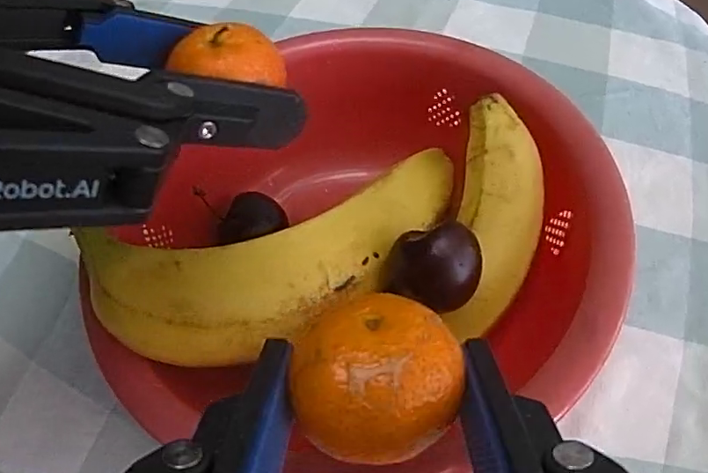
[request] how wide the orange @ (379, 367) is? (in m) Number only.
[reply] 0.035
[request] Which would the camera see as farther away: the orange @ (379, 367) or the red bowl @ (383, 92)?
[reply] red bowl
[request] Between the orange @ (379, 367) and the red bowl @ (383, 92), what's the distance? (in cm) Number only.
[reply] 16.8
